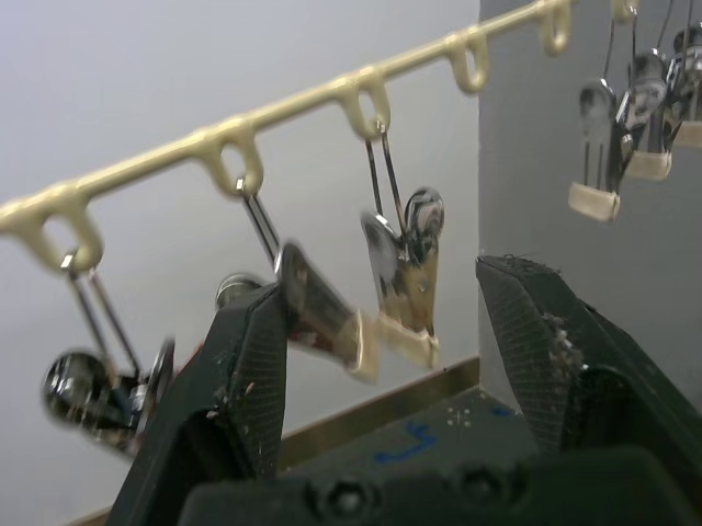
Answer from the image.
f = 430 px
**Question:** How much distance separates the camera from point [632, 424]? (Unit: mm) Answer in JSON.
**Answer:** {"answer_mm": 62}

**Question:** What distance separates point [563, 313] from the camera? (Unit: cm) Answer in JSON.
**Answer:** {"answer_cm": 7.2}

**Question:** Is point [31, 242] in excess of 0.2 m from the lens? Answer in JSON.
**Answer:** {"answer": false}

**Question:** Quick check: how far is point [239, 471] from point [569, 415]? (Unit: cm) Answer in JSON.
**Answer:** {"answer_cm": 5.2}

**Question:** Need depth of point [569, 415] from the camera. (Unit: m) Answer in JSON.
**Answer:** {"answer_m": 0.066}

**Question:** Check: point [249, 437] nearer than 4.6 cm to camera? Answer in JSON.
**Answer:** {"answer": false}

